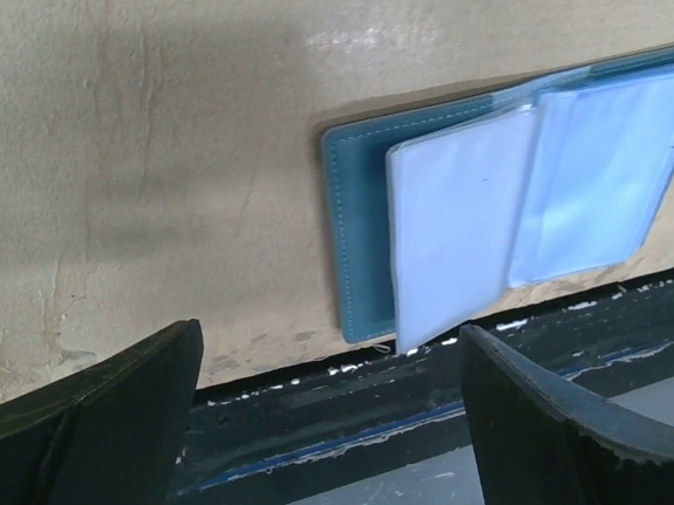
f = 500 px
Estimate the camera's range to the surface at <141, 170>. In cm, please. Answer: 14.9
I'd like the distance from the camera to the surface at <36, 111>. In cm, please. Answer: 13.0
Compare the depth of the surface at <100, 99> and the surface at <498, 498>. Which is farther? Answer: surface at <100, 99>
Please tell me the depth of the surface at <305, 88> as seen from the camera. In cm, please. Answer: 14.8
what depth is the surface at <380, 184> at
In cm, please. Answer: 16.7
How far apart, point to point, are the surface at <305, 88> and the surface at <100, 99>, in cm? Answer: 5.5
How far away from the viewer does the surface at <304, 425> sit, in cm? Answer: 25.6
